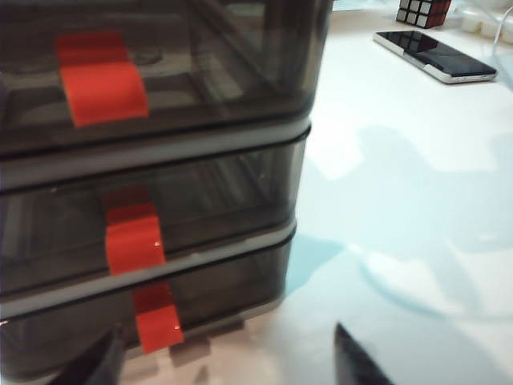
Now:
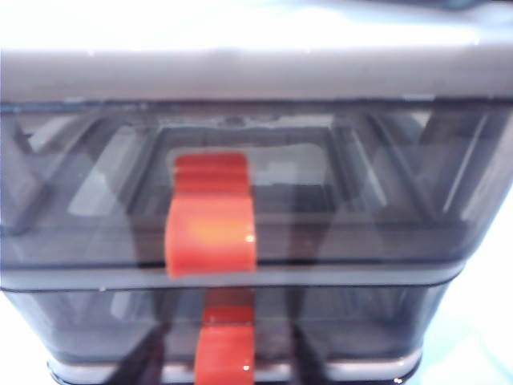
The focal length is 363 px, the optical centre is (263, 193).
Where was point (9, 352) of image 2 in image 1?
out of view
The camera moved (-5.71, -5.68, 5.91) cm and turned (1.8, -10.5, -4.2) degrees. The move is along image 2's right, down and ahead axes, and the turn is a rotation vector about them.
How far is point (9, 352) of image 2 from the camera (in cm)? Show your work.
Same point in image 1: out of view, so can't triangulate
Depth ~ 18.1 cm
